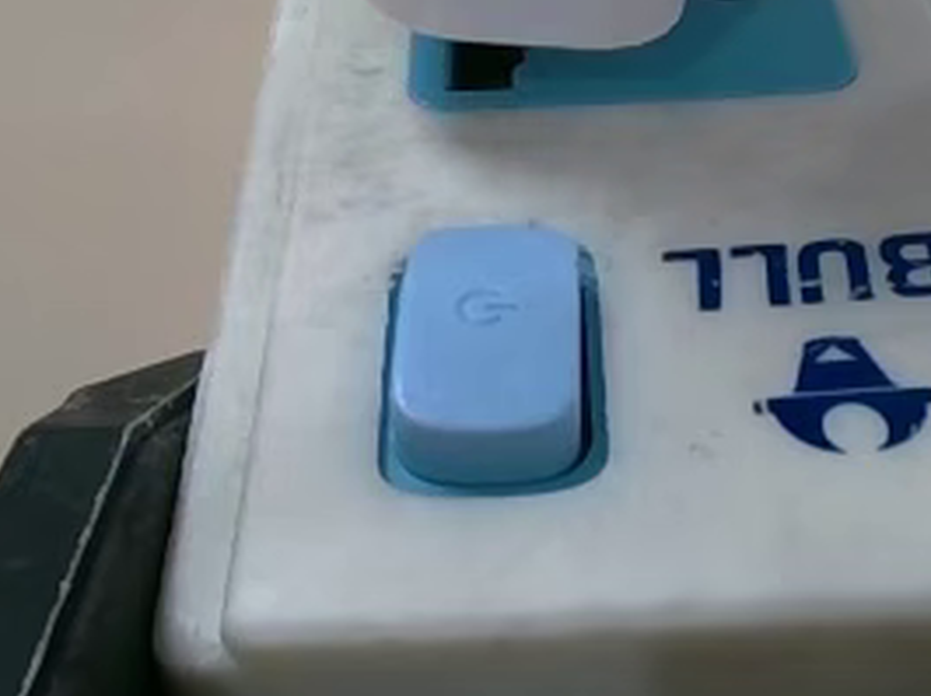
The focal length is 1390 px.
Query: With respect to the pale blue switch, is the power strip on the right or the left as seen in the photo?
Result: right
Query: On the screen, which way vertically is the power strip from the pale blue switch? Up or down?
Result: down
